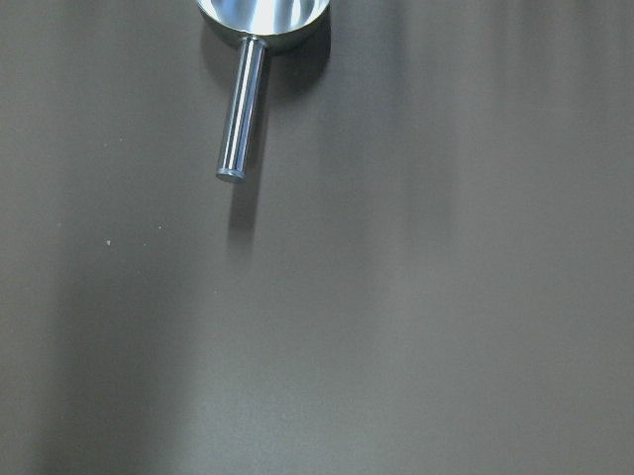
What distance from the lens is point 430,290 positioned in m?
0.338

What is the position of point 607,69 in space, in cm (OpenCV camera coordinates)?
(22.8, -13.1, 36.0)

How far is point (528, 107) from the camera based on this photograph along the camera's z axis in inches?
13.91

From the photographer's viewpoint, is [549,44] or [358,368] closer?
[358,368]

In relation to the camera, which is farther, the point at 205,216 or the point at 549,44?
the point at 549,44

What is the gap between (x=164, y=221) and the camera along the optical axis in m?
0.329

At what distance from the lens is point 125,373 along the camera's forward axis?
32.0 centimetres

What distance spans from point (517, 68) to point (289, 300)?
25.0cm

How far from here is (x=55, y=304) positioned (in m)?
0.319

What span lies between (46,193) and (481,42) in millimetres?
343

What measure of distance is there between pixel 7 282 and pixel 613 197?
0.451 m

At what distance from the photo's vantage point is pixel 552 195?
13.77 inches

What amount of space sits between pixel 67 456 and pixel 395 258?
0.267m

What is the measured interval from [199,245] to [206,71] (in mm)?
129

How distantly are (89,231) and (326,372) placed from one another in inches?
7.73

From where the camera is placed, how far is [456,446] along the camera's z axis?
0.332 metres

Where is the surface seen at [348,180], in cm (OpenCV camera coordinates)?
(2.2, -4.1, 34.0)

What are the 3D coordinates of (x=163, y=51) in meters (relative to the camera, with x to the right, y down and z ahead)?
(-0.113, -0.136, 0.337)

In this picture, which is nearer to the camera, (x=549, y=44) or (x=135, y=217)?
(x=135, y=217)

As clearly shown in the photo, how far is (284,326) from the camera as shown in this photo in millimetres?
329

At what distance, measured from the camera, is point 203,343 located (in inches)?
12.78
